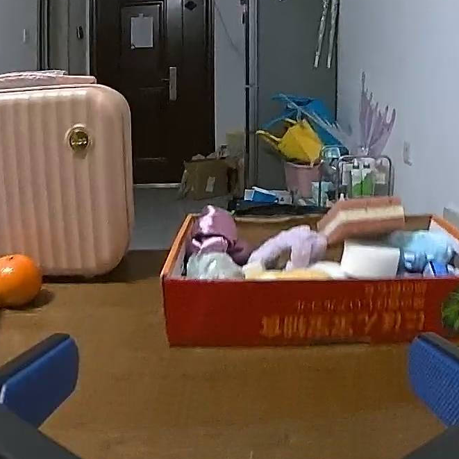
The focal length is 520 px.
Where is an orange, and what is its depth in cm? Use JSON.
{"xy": [14, 279], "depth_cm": 53.3}
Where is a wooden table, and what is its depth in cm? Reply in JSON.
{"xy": [123, 371], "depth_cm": 42.8}
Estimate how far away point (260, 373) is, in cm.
43.1
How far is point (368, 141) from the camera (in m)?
2.565
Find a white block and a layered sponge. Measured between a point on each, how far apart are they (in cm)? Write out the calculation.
White block: at (370, 262), depth ~ 51.8 cm
Layered sponge: at (363, 219), depth ~ 52.0 cm
Offset across the image ~ 4.4 cm
Depth offset = 52.0 - 51.8 = 0.2 cm
Distance = sqrt(offset across the image**2 + depth offset**2) = sqrt(4.4**2 + 0.2**2) = 4.4 cm
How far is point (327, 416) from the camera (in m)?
0.366
